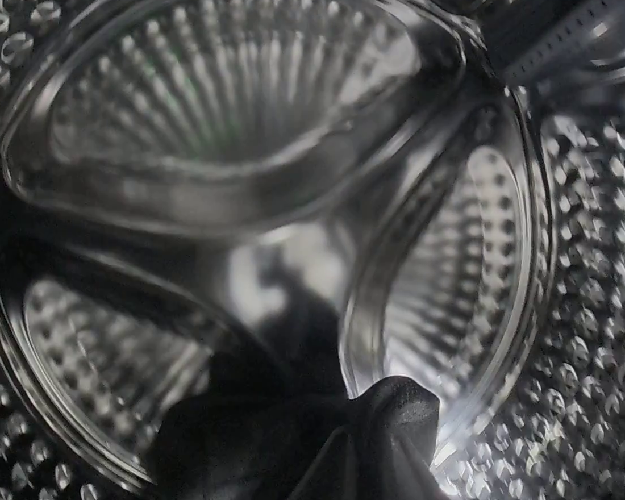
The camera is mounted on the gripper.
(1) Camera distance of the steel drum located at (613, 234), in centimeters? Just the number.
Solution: 15.6
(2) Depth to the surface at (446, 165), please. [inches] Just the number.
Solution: 8.2
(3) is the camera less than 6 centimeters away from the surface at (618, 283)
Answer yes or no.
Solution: No
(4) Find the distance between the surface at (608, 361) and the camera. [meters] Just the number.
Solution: 0.149
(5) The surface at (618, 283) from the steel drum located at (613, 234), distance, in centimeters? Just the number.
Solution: 4.0
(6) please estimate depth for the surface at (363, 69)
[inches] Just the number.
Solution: 7.9
